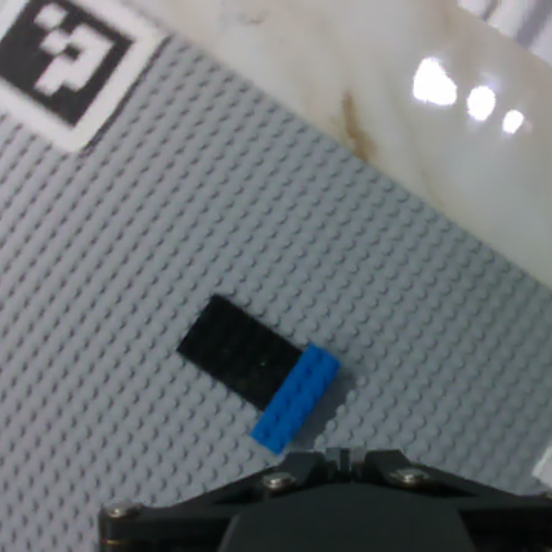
the blue brick at (296,397) size along longest axis: 4.9 cm
distance from camera to the blue brick at (296,397): 30.5 cm
measured depth of the black brick at (235,351): 30.9 cm
the blue brick at (296,397) breadth: 1.7 cm
